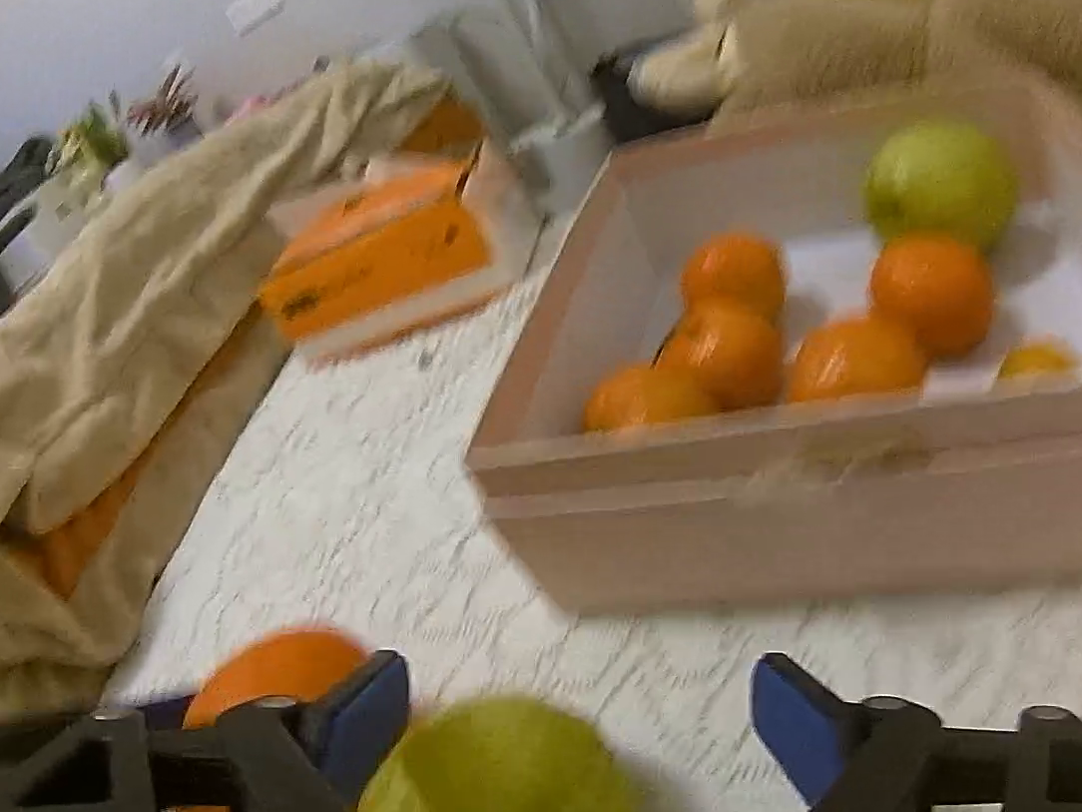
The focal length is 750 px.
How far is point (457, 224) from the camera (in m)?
0.375
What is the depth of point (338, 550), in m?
0.311
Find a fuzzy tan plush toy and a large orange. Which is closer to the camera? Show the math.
Fuzzy tan plush toy: pixel (1029, 2), depth ≈ 21.9 cm
Large orange: pixel (742, 268), depth ≈ 26.3 cm
Comparison: 21.9 < 26.3
Answer: fuzzy tan plush toy
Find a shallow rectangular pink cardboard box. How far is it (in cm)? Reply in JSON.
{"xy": [957, 484], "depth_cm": 14.8}
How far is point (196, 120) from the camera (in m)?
1.668
